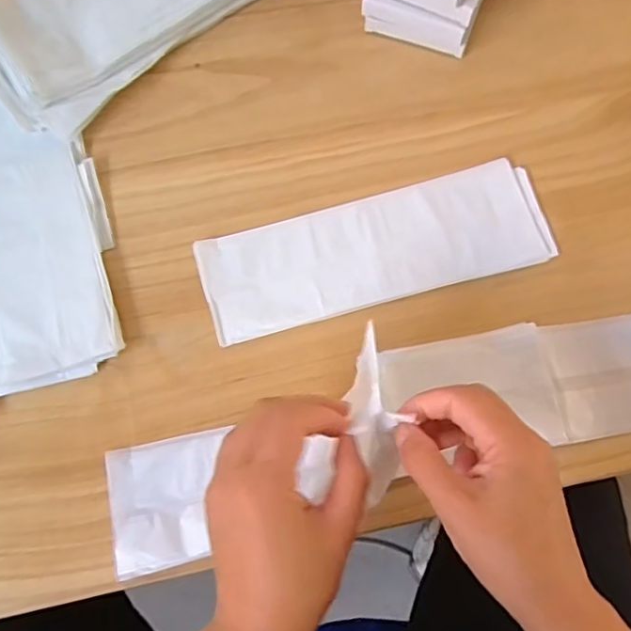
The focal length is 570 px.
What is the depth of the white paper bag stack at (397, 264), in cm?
42.9
